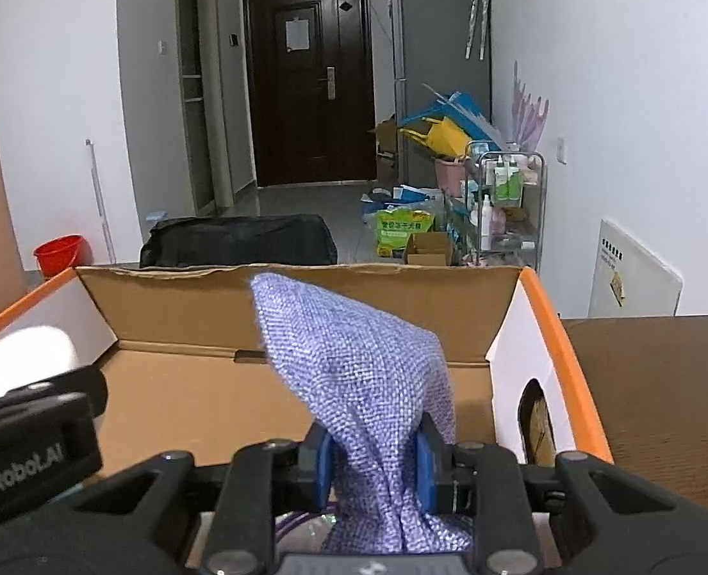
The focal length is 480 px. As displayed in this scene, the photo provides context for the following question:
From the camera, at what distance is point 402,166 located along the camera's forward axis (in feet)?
8.974

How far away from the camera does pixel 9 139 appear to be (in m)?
2.265

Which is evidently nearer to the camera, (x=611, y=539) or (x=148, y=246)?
(x=611, y=539)

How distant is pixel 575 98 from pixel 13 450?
5.164 feet

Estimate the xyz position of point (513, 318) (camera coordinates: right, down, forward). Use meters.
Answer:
(0.092, 0.017, 0.264)

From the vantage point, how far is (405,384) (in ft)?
0.434

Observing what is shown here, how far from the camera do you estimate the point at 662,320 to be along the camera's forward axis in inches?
13.22

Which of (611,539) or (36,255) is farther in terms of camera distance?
(36,255)

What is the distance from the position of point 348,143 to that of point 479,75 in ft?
6.831

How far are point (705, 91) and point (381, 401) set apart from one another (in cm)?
90.3

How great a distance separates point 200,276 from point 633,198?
1.048 meters

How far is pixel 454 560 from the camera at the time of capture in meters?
0.055

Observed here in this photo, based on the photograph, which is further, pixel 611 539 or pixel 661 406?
pixel 661 406

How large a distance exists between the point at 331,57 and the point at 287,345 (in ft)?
14.700

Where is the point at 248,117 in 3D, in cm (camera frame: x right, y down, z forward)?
(-101.8, -163.2, 429.9)

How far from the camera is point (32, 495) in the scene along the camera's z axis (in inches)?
2.79

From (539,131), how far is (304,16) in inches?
124.45

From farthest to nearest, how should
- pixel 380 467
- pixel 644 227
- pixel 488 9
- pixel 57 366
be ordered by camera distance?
pixel 488 9 → pixel 644 227 → pixel 57 366 → pixel 380 467

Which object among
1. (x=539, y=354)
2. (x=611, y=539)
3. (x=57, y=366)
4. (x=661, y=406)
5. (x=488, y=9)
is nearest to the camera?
(x=611, y=539)

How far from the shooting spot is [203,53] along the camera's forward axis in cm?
342.6

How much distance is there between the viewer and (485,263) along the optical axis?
6.070 feet

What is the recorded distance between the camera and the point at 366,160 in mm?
4474

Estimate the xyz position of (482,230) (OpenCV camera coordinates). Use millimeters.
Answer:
(489, -220, 1781)
